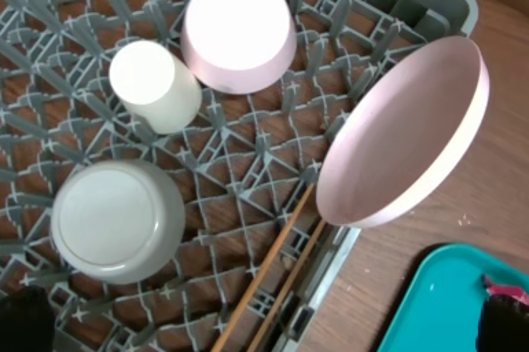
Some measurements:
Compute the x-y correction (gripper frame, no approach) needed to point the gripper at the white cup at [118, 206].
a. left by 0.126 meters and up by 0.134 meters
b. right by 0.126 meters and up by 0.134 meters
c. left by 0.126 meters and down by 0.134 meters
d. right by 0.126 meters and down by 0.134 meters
c

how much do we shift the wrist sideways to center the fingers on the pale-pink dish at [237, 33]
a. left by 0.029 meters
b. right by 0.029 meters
a

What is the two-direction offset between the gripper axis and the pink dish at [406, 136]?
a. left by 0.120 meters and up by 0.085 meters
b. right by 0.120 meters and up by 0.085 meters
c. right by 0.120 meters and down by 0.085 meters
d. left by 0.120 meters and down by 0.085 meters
c

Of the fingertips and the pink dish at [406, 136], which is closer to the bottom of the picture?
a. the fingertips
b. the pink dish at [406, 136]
a

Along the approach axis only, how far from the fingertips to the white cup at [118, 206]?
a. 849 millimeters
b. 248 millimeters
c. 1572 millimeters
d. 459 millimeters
b

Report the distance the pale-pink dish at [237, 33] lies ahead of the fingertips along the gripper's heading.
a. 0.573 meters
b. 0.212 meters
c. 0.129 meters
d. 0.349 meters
d

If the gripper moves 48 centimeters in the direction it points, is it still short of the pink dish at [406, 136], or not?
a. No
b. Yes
a

